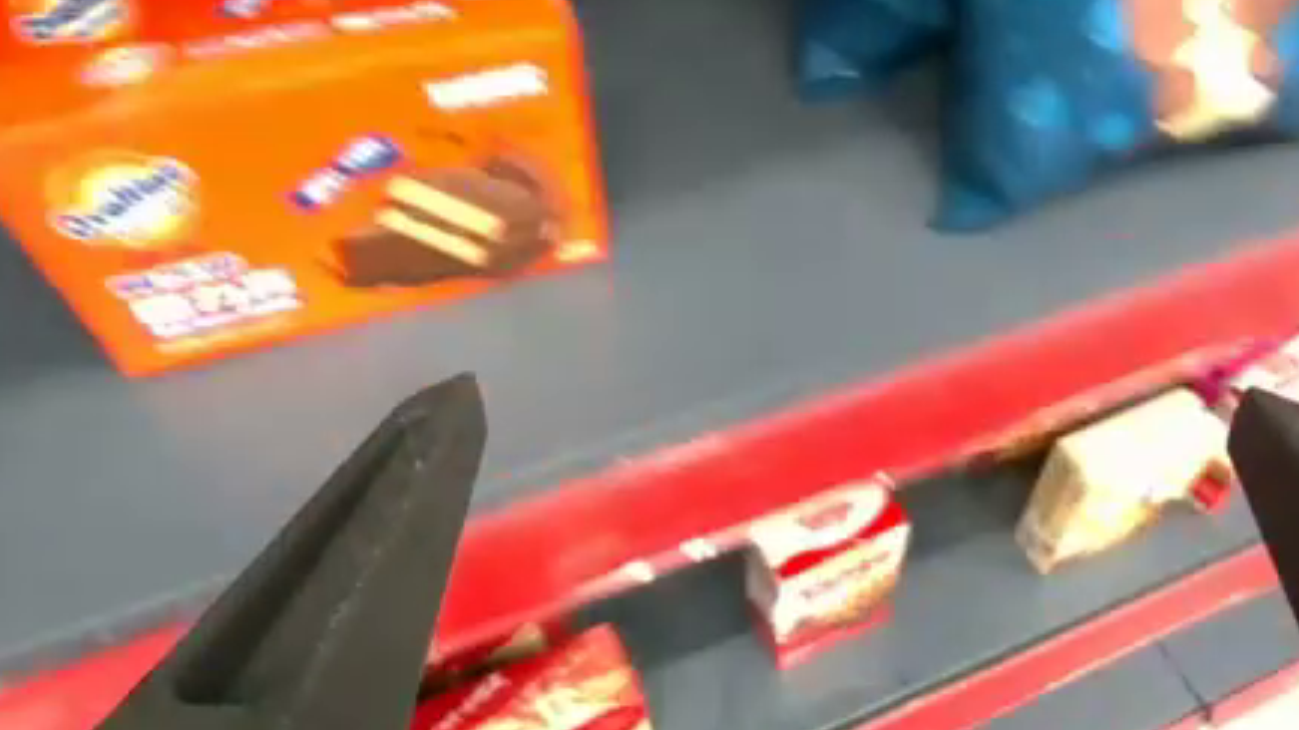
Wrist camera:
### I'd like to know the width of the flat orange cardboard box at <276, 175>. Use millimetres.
108

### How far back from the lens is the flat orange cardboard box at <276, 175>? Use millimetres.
315

